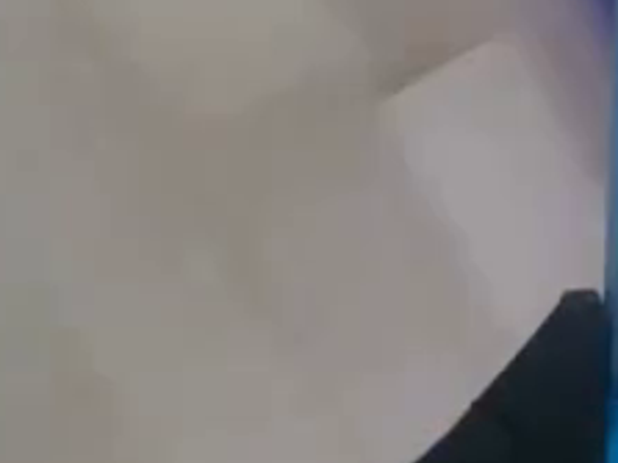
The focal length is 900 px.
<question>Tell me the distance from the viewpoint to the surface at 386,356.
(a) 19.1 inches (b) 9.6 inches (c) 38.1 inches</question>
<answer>(b) 9.6 inches</answer>
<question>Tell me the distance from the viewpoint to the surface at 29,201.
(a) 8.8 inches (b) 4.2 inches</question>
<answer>(a) 8.8 inches</answer>
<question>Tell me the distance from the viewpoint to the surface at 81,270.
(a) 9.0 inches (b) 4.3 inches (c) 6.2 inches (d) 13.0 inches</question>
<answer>(a) 9.0 inches</answer>
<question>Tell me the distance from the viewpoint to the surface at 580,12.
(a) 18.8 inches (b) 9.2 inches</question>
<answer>(b) 9.2 inches</answer>
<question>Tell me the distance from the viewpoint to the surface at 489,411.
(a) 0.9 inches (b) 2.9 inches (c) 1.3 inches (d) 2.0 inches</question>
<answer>(b) 2.9 inches</answer>
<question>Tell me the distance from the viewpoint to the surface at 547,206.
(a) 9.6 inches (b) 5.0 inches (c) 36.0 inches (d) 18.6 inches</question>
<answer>(a) 9.6 inches</answer>
